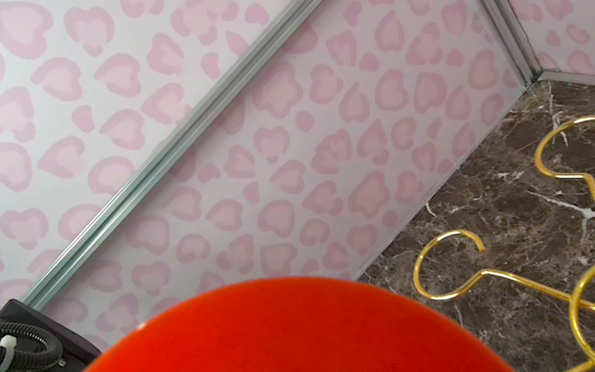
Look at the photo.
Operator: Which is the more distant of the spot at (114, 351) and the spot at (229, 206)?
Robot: The spot at (229, 206).
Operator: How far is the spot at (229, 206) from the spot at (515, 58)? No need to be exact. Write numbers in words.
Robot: Five hundred ninety-four millimetres.
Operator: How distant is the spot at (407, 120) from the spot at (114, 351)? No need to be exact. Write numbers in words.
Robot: Eight hundred one millimetres.
